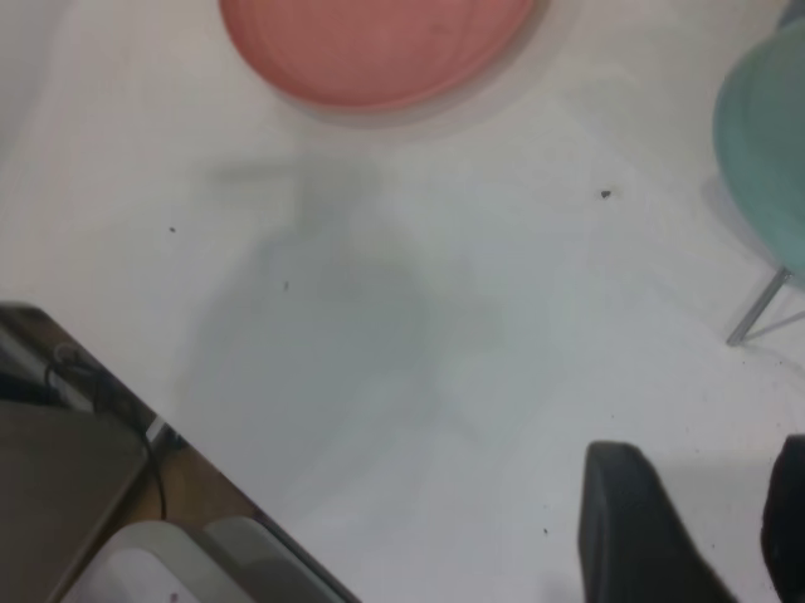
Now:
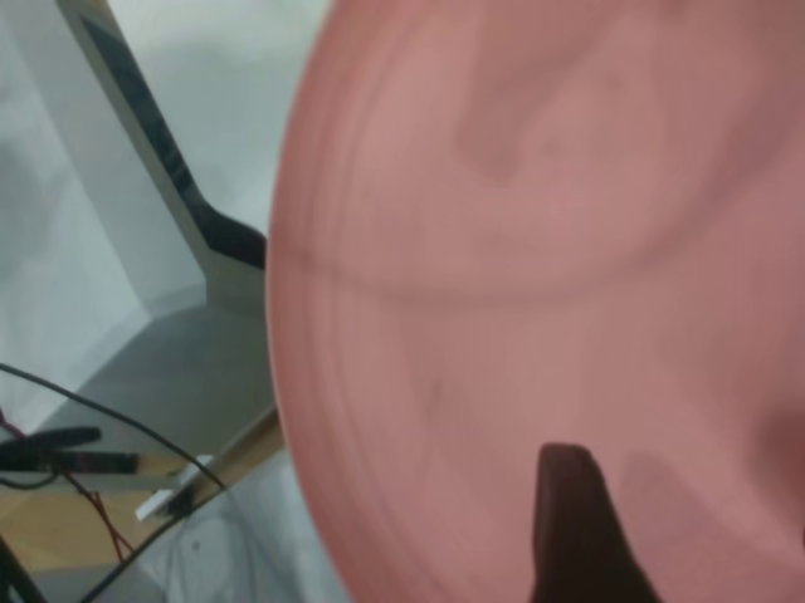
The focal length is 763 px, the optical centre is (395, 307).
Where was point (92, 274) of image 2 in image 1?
out of view
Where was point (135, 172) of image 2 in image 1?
out of view
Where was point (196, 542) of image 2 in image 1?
out of view
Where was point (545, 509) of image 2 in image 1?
on the gripper
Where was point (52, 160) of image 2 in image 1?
out of view
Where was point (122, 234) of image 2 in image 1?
out of view
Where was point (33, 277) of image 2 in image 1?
out of view
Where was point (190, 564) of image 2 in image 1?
out of view
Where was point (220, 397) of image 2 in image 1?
[26, 550]
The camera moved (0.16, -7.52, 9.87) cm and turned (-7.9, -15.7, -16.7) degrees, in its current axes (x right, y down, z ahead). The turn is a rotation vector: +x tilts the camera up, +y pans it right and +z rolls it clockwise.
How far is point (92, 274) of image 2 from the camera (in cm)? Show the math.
Match in image 1: out of view, so can't triangulate
Estimated depth ≈ 108.6 cm
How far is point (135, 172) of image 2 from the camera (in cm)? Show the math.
Match in image 1: out of view, so can't triangulate
Estimated depth ≈ 115.8 cm
